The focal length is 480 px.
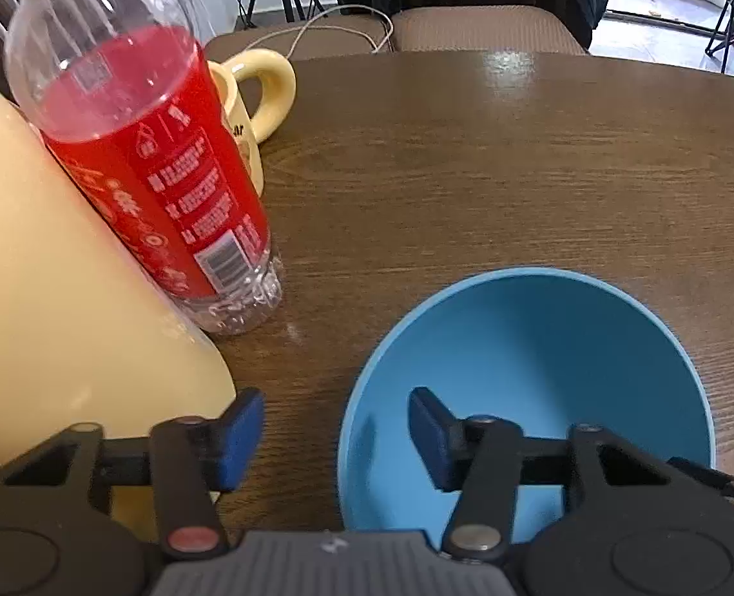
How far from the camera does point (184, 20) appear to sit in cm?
12.8

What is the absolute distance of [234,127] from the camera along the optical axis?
24.0 centimetres

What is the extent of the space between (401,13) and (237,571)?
0.951 m

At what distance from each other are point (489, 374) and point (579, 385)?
41mm

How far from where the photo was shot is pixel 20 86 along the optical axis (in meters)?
0.103

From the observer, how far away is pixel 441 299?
17.6cm

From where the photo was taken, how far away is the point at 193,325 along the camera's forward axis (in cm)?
21.8

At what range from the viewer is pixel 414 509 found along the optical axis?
0.181m

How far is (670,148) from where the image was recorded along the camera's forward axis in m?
0.304

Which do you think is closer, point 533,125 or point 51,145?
point 51,145

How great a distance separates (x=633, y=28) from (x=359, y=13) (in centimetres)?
147.1

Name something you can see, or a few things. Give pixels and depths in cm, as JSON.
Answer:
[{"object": "tabletop", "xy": [532, 160], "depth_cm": 30.1}, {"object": "blue bowl", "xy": [532, 366], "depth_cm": 20.1}, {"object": "yellow mug", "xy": [280, 89], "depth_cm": 29.5}]

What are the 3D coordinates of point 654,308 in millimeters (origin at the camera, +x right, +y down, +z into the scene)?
(171, 7, 249)

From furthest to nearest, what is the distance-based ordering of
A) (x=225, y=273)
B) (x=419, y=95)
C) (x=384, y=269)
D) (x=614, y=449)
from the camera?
1. (x=419, y=95)
2. (x=384, y=269)
3. (x=225, y=273)
4. (x=614, y=449)

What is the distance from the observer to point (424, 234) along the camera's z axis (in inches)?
10.99

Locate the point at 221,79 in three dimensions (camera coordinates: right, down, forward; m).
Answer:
(-0.083, -0.126, 0.250)

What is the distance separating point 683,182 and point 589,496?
317mm

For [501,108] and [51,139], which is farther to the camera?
[501,108]
